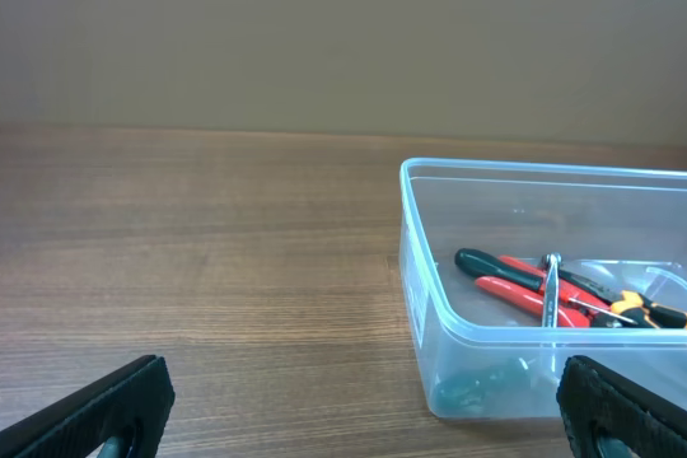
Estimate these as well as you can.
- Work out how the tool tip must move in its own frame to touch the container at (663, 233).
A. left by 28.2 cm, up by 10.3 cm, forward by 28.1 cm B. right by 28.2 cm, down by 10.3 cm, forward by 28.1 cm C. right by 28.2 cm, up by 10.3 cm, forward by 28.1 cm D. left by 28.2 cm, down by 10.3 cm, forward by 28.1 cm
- B
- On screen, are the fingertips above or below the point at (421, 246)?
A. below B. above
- A
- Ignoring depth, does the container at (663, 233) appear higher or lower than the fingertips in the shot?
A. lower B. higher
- B
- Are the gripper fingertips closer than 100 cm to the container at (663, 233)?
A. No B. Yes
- B
